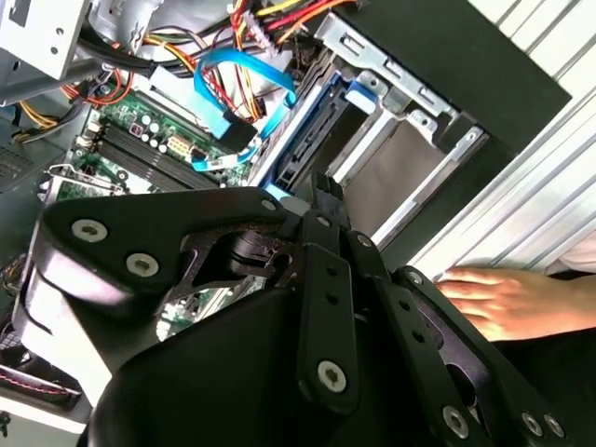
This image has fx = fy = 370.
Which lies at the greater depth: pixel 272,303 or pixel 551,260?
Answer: That's pixel 551,260.
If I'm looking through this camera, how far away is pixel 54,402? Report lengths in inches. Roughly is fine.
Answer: I'd estimate 13 inches.
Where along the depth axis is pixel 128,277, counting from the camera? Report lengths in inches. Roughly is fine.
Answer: Somewhere near 3 inches.
